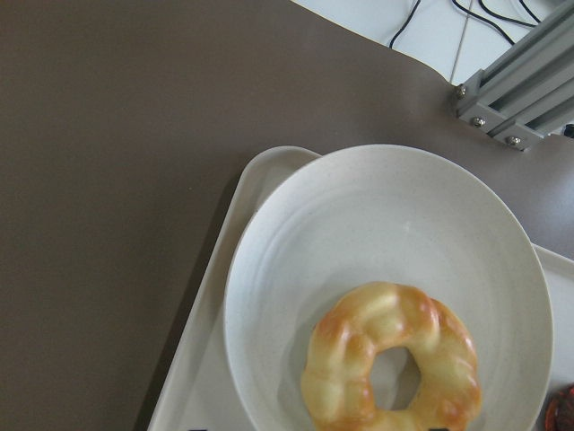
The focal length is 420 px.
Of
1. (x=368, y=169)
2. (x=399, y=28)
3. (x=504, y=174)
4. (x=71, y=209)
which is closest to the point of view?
(x=71, y=209)

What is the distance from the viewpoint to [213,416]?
0.221 m

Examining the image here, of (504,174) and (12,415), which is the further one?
(504,174)

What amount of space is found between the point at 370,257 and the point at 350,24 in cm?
20.1

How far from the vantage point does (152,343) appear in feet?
0.734

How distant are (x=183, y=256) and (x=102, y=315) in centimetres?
5.2

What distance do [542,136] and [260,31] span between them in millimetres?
215

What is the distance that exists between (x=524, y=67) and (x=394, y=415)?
0.718ft

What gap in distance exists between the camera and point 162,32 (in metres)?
0.275

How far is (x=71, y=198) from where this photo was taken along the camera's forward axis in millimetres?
233

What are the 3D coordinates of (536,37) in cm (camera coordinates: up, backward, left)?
(10.8, -24.9, -15.0)

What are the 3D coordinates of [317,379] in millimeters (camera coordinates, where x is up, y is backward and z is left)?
(-84, -217, -16)

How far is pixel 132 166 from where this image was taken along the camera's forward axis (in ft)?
0.809

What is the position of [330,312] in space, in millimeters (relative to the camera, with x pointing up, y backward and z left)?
(-53, -233, -24)

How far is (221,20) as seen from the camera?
11.40 inches

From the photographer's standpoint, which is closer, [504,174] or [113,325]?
[113,325]

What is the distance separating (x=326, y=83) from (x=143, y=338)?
8.10 inches

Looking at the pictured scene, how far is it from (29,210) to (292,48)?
20.0 centimetres

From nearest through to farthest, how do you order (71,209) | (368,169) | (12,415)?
(12,415)
(71,209)
(368,169)

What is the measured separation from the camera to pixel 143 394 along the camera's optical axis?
216 millimetres

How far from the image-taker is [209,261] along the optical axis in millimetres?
239

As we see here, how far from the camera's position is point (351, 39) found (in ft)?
1.031

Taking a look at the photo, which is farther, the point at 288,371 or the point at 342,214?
the point at 342,214
